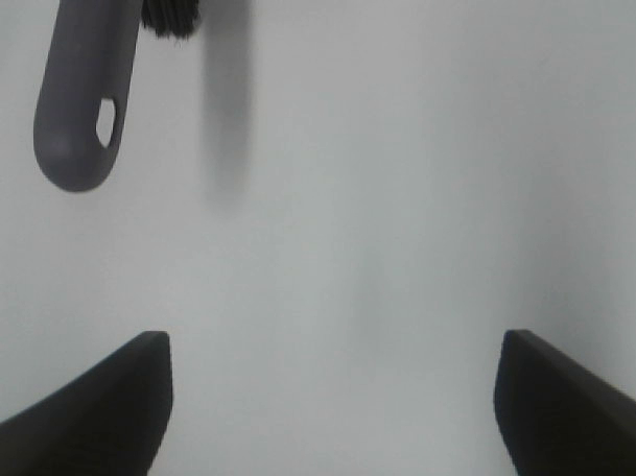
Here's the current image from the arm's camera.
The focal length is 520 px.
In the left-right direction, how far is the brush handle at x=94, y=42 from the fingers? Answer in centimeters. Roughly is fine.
9 cm left
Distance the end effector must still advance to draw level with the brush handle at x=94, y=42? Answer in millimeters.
approximately 125 mm
